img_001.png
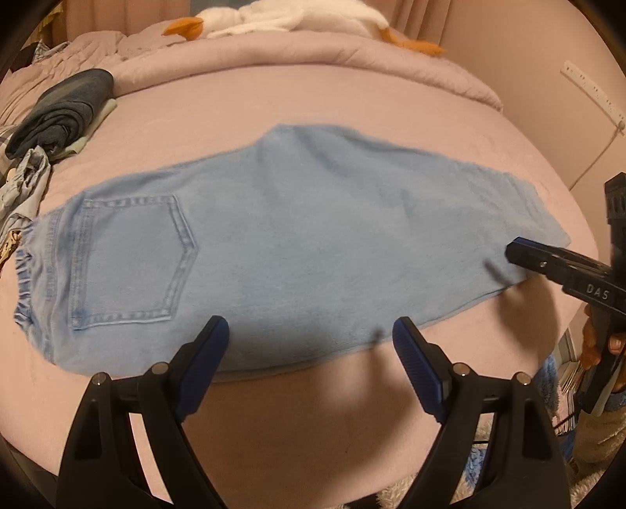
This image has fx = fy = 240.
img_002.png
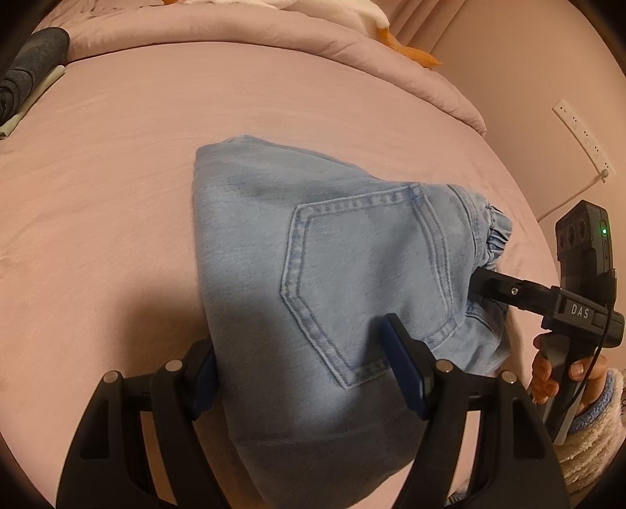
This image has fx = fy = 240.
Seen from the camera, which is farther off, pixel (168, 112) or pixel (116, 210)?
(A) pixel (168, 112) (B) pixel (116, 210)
A

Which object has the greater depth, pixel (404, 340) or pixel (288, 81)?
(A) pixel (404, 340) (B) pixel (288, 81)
B

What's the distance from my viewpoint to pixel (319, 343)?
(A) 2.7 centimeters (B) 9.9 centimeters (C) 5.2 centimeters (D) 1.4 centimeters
B

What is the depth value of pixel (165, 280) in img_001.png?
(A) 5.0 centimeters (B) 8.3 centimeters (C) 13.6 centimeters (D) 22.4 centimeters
C

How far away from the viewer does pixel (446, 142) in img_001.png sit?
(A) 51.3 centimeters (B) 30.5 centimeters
B

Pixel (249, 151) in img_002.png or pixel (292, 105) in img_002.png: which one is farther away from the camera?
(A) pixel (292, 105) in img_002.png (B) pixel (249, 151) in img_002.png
A

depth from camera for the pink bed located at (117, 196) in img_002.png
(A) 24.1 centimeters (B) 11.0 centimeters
B

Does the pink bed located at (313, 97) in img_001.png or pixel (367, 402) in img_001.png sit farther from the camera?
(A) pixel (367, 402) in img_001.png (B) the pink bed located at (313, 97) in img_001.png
B

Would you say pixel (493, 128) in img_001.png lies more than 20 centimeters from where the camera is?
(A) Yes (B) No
A

